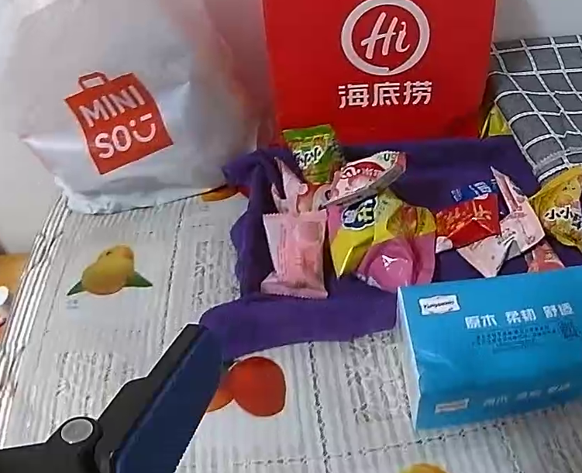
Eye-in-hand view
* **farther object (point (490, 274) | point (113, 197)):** point (113, 197)
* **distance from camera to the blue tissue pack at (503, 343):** 27.8 cm
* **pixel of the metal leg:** not in view
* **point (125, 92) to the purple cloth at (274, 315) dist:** 24.3 cm
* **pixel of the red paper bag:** (379, 9)
